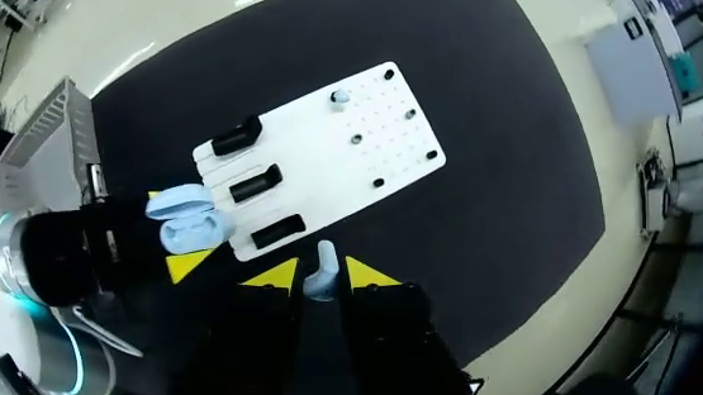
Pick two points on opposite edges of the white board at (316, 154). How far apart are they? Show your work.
Physical size ≈ 15.7 cm
Edge pixels: (292, 102), (346, 217)
Size in pixels = √((346 - 292)² + (217 - 102)²) = 127 px
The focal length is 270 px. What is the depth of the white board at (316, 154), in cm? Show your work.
Depth = focal length · physical size / size in pixels = 270 · 15.7 / 127 = 33.4 cm
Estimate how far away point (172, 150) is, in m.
0.32
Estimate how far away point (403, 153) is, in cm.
33.1
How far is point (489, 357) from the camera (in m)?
0.31
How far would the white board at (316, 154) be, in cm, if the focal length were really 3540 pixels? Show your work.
Depth = focal length · physical size / size in pixels = 3540 · 15.7 / 127 = 437.6 cm
